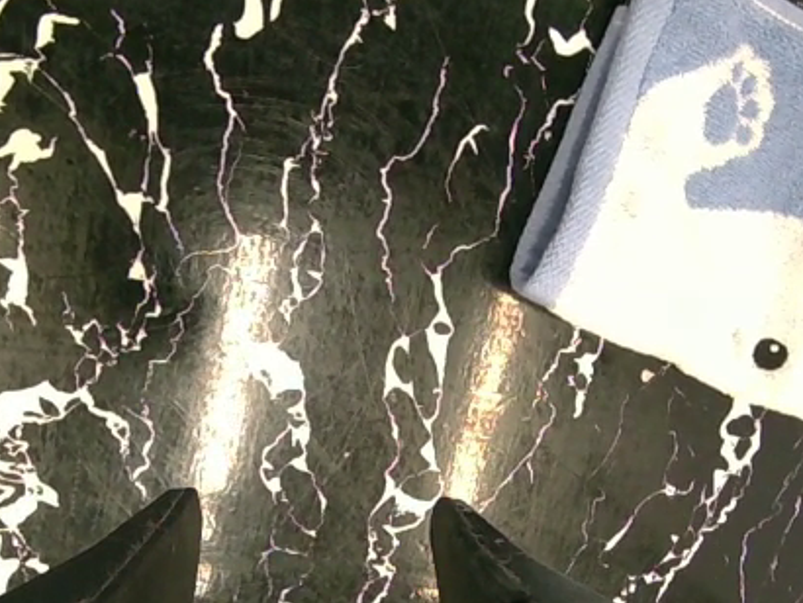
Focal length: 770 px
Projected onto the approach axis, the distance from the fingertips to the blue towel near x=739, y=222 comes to 17 cm.
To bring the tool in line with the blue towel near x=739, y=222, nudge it right.
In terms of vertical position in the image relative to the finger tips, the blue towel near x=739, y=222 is further up.
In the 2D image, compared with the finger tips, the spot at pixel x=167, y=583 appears lower.
